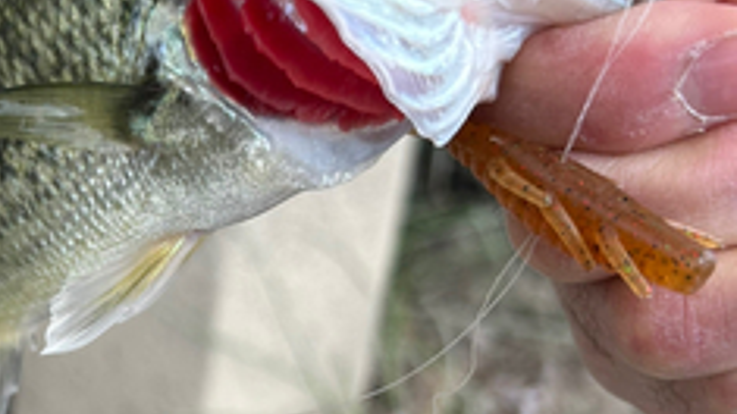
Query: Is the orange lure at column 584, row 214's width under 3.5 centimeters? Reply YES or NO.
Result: YES
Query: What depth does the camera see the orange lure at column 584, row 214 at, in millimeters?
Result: 343 millimeters
